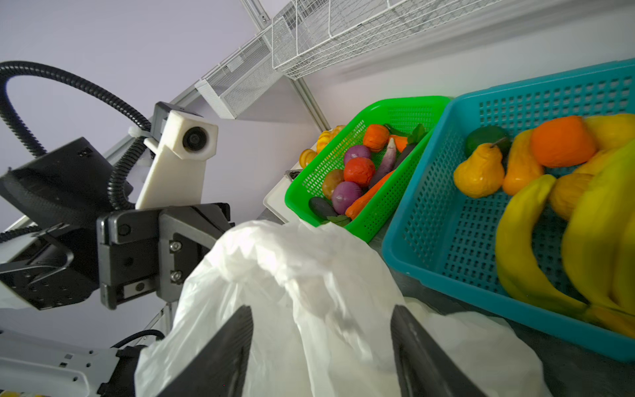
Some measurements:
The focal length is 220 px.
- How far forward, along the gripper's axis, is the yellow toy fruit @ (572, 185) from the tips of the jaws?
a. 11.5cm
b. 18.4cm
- b.
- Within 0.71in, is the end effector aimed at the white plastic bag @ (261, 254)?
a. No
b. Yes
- a.
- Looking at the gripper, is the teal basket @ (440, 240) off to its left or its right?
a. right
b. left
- a.
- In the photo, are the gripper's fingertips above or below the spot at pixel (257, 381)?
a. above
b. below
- a.
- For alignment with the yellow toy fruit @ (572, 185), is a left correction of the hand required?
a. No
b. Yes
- a.
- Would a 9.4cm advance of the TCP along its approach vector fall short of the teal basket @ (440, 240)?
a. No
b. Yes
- b.
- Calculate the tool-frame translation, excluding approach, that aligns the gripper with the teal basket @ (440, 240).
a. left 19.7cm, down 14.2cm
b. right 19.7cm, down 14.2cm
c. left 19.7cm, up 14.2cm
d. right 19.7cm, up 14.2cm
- b.
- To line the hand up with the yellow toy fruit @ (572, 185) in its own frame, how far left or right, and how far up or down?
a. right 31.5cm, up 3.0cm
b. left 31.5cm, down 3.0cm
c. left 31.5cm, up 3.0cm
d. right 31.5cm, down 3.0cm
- d.
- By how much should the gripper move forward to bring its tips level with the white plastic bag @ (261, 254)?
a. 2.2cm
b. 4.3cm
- a.
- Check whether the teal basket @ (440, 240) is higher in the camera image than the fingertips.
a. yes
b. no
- a.
